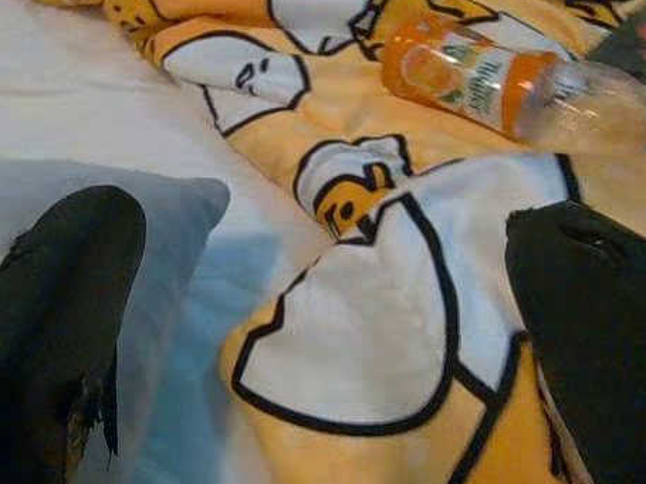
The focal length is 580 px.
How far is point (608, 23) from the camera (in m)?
0.41
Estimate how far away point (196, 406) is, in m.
0.30
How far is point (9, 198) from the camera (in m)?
0.25
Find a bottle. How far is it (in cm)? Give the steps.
Position in the image: (553, 104)
Endpoints: (509, 136), (534, 51)
Span in pixels = √((534 − 509)² + (136 − 51)²) = 89 px
Actual span ≈ 5.1 cm
Depth = focal length × actual span ÷ span in pixels = 580 × 5.1 ÷ 89 = 33.2 cm
